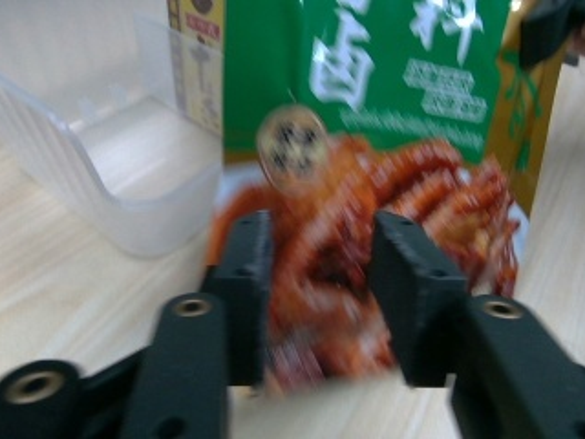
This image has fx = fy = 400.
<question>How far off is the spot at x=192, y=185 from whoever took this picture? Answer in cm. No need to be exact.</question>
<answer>about 18 cm</answer>
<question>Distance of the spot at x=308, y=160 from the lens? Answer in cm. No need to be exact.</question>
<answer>about 15 cm</answer>
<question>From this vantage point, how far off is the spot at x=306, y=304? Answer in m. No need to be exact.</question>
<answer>about 0.14 m</answer>
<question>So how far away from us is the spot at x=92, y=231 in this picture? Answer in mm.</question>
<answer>about 218 mm</answer>
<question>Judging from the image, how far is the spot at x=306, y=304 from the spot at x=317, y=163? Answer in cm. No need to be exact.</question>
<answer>about 5 cm</answer>
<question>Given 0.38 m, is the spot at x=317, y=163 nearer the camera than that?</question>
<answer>yes</answer>
